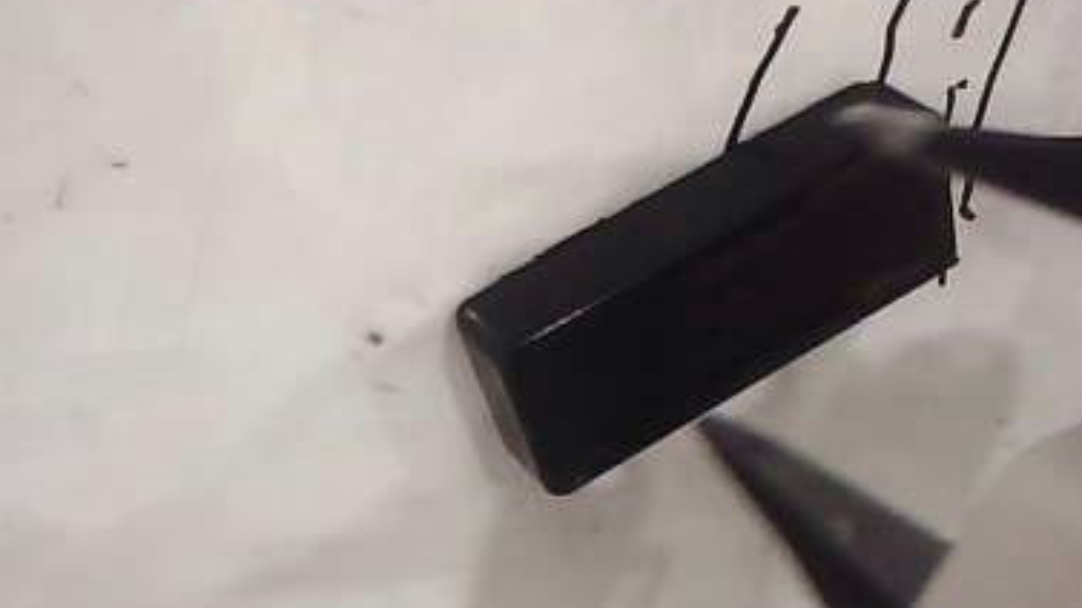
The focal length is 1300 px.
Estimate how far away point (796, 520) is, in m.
0.29
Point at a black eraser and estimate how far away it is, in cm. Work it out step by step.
Position in the image: (716, 285)
Endpoints: (666, 188), (773, 371)
Size in the image = sqrt((773 - 666)^2 + (371 - 188)^2) = 212 px
Real size ≈ 5.4 cm
Distance = focal length * real size / size in the image = 1300 * 5.4 / 212 = 33.1 cm
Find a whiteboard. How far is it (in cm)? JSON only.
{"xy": [58, 156], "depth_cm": 25.7}
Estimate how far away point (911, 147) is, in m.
0.31
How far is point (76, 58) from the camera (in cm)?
25.1
